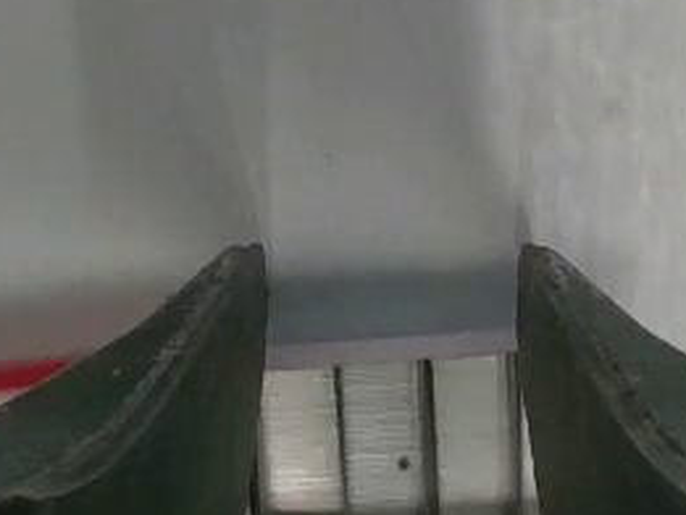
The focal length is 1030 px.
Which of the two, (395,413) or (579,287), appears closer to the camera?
(579,287)

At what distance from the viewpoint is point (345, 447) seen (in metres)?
0.159

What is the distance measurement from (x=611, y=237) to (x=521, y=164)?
0.68 inches

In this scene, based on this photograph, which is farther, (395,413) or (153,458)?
(395,413)

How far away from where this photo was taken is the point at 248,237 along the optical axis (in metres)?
0.147

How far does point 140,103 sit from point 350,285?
0.128ft

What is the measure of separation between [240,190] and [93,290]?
0.026 meters

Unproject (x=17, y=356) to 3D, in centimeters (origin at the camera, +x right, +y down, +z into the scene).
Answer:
(-4.7, 1.4, 15.4)

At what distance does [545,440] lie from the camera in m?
0.120

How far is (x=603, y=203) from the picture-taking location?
144mm

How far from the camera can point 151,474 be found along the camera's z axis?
84 millimetres

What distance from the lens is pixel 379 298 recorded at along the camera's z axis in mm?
150

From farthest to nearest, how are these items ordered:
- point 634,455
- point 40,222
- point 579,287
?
1. point 40,222
2. point 579,287
3. point 634,455

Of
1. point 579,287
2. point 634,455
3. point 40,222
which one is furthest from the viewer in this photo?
point 40,222

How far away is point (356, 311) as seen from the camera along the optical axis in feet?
0.495

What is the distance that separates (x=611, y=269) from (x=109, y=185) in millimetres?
72

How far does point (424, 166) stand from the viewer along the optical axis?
0.143m

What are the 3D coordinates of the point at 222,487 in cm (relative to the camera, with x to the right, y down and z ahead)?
(-1.3, 2.5, 11.5)

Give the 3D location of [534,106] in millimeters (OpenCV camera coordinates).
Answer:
(26, -21, 139)

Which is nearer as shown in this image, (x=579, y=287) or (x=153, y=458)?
(x=153, y=458)

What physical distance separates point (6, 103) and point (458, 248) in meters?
0.065

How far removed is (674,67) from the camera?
137 mm

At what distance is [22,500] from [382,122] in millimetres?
89
